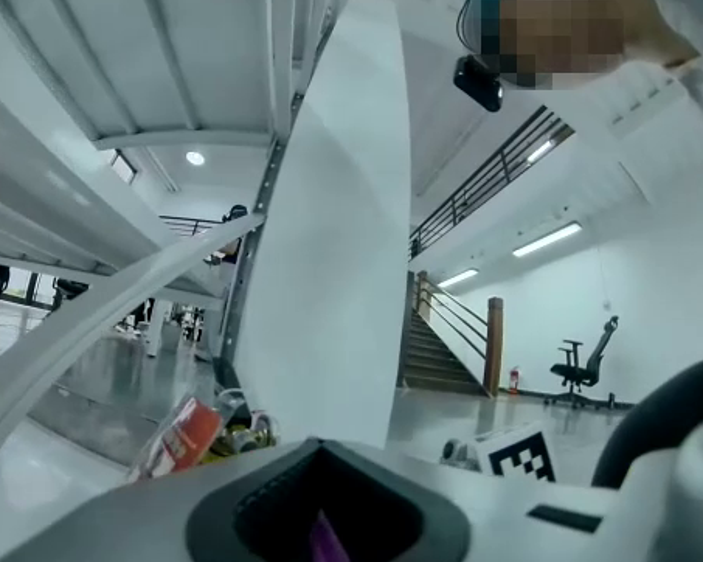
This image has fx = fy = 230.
The surface at 498,168 vs the surface at 155,452: is the first one farther from the camera? Answer yes or no.

Yes

Depth reading at the surface at 322,196?

About 0.34 metres

the depth at the surface at 536,345?

About 3.13 metres

Determine the distance from the surface at 505,250 to the surface at 498,168.

About 1.38 metres

Has the surface at 491,376 got more than 2 metres of space between it and the camera? Answer yes or no.

Yes

Would you say the surface at 211,211 or the surface at 505,250 is farther from the camera?

The surface at 211,211

